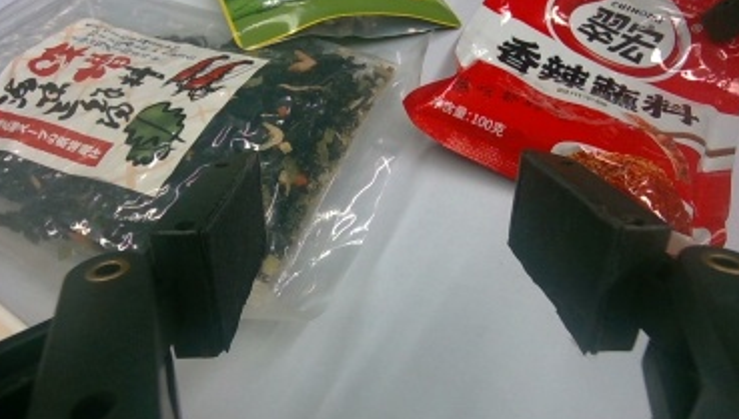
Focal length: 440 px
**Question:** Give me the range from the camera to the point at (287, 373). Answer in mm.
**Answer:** 164

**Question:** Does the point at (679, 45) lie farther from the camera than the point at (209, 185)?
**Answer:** yes

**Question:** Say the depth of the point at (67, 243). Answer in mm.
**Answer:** 169

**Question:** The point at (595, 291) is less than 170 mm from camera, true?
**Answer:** yes

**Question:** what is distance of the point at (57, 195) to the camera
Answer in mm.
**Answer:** 174

